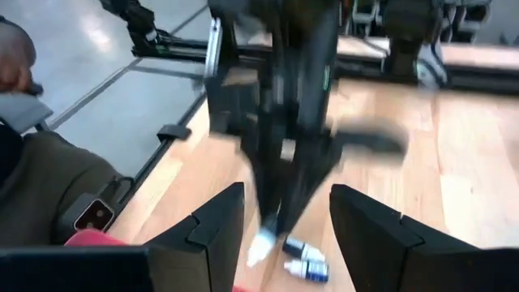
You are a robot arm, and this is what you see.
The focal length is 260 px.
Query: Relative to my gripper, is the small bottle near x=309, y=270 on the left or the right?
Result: Right
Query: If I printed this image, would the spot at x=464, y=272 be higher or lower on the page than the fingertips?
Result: Lower
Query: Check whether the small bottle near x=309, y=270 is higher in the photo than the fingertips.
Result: No
